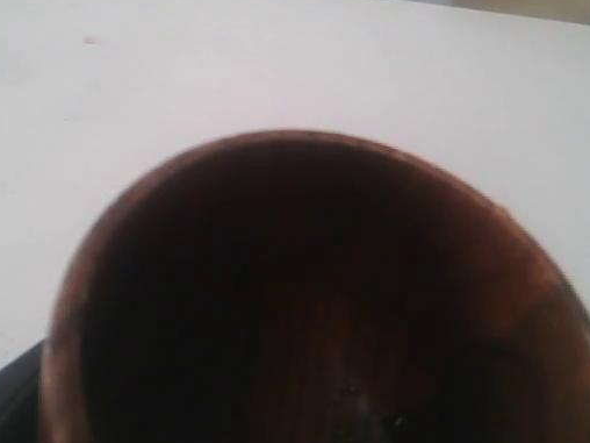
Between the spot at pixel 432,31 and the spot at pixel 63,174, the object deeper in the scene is the spot at pixel 432,31.
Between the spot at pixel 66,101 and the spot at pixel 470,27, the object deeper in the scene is the spot at pixel 470,27.
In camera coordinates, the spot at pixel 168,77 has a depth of 32.2 cm.
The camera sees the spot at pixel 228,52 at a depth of 34.6 cm.
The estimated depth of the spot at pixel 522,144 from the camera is 31.5 cm.
